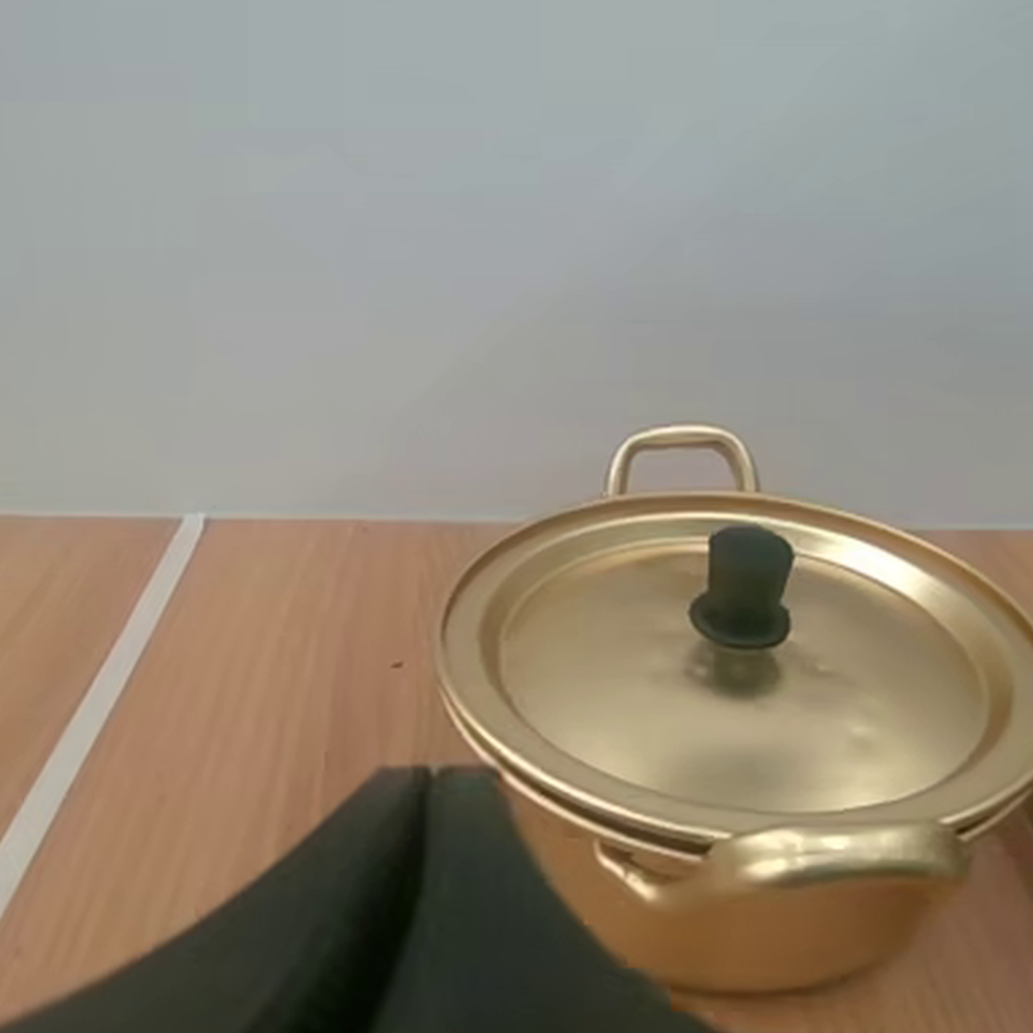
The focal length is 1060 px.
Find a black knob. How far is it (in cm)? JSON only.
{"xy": [745, 588], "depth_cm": 27.8}
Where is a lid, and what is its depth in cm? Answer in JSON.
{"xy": [863, 701], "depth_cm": 27.0}
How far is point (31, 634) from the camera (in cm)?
41.0
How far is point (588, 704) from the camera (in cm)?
26.9
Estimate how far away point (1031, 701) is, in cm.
27.1
